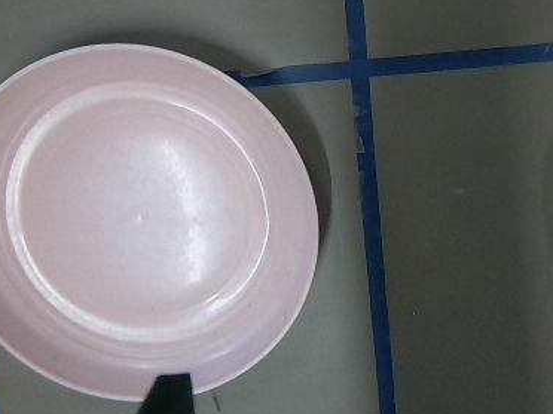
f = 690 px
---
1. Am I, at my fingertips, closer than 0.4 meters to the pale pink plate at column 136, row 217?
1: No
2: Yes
2
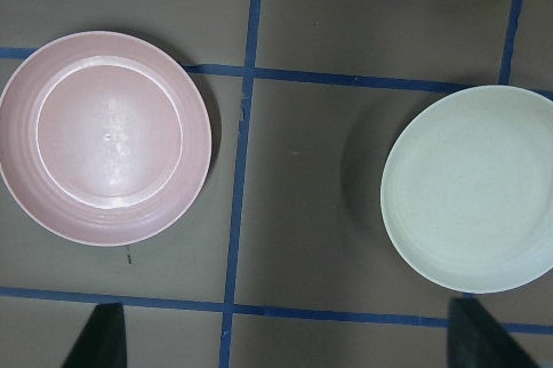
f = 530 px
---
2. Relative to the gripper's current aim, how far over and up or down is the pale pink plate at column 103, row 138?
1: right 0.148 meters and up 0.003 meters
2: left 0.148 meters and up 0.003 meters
2
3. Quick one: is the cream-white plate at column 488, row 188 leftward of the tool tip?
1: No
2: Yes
1
